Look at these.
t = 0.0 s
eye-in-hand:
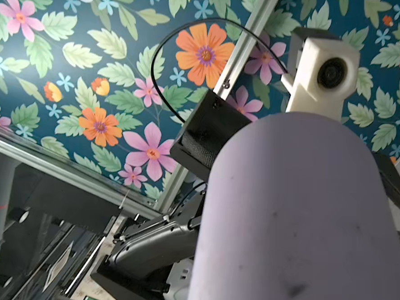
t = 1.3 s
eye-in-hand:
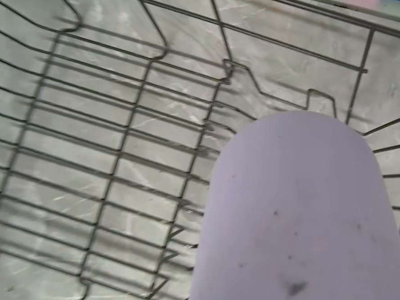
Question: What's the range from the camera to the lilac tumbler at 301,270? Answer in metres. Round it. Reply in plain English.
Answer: I'd say 0.06 metres.

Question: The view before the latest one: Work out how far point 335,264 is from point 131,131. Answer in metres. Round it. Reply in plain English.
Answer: It comes to 0.74 metres.

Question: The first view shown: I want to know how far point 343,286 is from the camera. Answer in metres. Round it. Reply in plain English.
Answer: The camera is 0.06 metres from point 343,286.

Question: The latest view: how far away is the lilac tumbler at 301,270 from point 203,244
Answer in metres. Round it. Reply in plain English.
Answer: Close to 0.03 metres.

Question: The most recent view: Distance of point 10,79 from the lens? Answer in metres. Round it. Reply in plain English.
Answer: It's roughly 0.46 metres from the lens.

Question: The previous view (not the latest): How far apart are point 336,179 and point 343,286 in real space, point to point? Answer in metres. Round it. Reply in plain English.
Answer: Roughly 0.03 metres in a straight line.

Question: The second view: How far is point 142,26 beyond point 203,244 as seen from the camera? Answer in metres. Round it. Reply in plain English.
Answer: Roughly 0.33 metres farther from the camera.

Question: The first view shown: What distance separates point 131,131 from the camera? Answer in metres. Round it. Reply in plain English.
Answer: 0.79 metres.

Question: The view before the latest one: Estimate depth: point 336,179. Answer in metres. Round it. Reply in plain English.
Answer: The camera is 0.09 metres from point 336,179.

